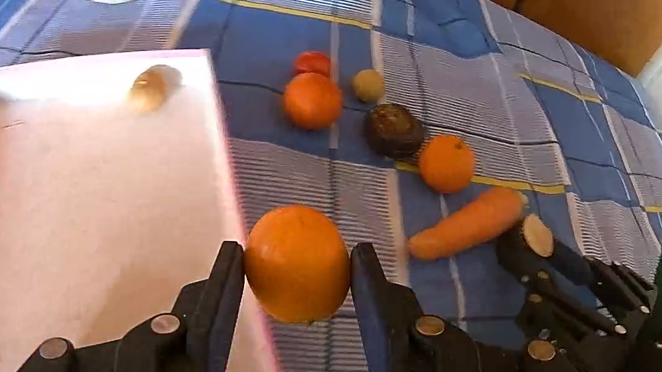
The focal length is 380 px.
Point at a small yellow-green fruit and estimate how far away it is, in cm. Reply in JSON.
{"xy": [368, 83], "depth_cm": 27.8}
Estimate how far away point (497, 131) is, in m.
0.298
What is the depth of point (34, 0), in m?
0.291
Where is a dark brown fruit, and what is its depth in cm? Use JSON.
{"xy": [392, 130], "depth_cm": 24.8}
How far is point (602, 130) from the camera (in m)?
0.346
